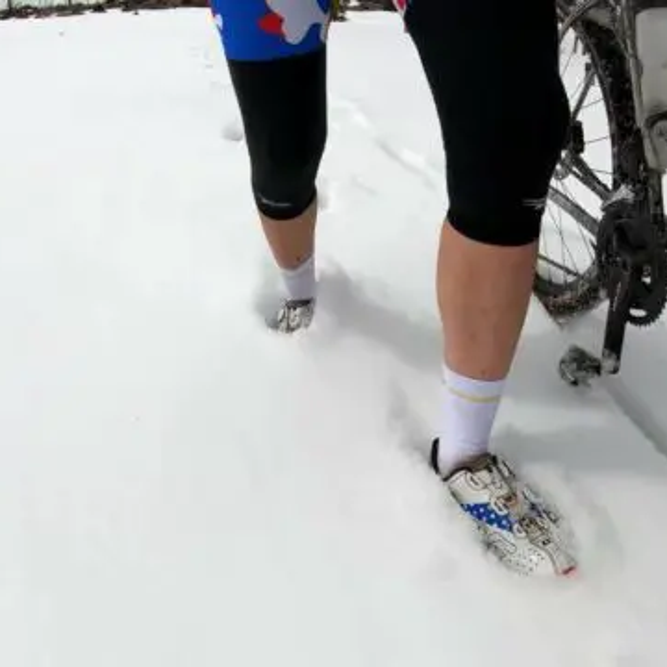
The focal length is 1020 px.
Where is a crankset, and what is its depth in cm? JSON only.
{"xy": [625, 282], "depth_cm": 137.7}
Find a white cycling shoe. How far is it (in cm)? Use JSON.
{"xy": [510, 515], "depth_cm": 124.7}
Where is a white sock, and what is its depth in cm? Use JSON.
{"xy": [465, 417], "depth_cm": 125.7}
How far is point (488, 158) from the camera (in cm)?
108.0
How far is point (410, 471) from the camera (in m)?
1.35
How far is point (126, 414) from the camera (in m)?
1.44
